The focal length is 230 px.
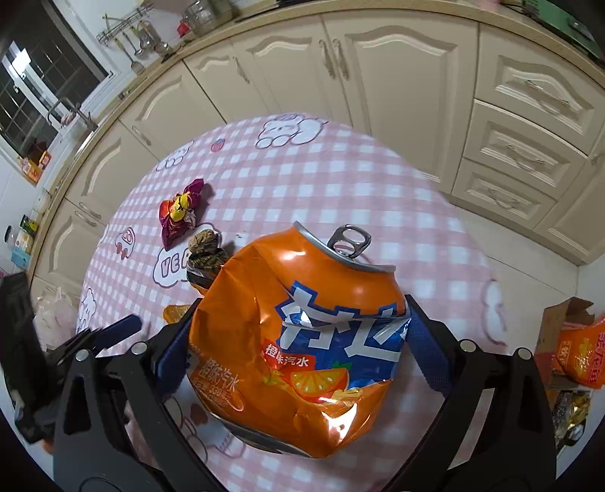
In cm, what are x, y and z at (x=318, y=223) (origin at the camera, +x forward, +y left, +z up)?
(17.5, -1.1, 0.7)

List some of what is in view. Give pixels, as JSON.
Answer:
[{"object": "dark window", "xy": [36, 95]}]

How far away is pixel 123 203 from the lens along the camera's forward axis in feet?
1.067

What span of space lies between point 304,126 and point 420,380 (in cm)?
24.9

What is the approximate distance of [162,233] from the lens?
20.9 cm

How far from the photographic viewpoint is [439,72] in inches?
16.04

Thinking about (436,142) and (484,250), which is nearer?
(436,142)

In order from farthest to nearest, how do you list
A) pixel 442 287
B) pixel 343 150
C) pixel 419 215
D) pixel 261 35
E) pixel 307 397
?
1. pixel 261 35
2. pixel 343 150
3. pixel 419 215
4. pixel 442 287
5. pixel 307 397

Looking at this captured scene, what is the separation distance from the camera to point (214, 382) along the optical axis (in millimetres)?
78

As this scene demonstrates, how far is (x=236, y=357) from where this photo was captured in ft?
0.282

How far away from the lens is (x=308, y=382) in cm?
8.1

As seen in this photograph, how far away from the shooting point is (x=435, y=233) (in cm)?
14.2

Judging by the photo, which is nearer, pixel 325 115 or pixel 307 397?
pixel 307 397

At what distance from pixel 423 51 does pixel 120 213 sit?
2.407 ft

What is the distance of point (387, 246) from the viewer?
0.150 meters

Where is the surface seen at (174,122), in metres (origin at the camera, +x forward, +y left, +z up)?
(0.953, 0.652, 0.556)

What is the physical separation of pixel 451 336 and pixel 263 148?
23.6 cm

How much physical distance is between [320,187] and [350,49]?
568 mm
